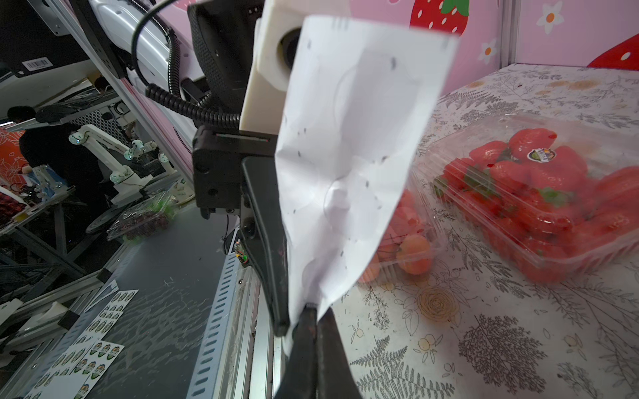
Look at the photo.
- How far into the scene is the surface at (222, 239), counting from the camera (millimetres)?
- 515 millimetres
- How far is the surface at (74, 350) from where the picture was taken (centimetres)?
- 41.8 centimetres
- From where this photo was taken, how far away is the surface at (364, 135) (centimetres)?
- 6.0 centimetres
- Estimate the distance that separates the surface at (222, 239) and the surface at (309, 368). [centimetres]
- 49.9 centimetres
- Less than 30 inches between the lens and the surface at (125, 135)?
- no
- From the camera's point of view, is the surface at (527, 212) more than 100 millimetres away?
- yes
